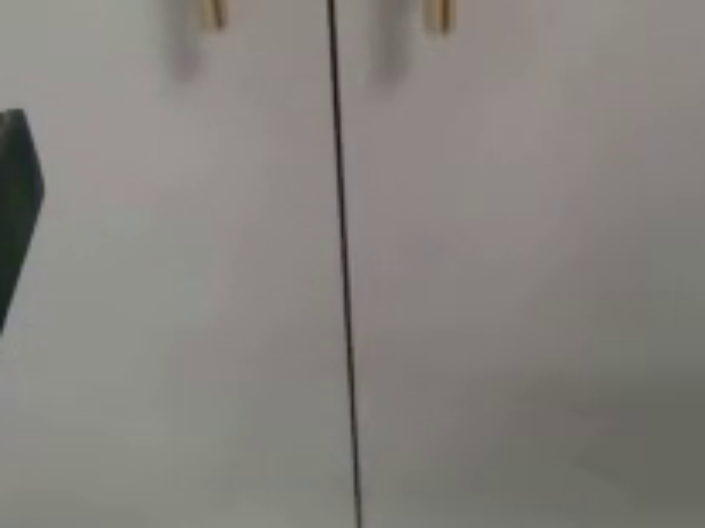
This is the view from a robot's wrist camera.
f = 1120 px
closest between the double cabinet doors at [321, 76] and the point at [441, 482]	double cabinet doors at [321, 76]
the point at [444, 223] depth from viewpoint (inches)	17.3
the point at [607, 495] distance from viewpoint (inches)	23.6
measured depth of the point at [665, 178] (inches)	16.5
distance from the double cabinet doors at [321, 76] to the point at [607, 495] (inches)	12.8
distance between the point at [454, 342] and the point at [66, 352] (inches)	7.0
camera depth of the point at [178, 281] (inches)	18.4
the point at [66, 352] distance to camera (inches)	19.9
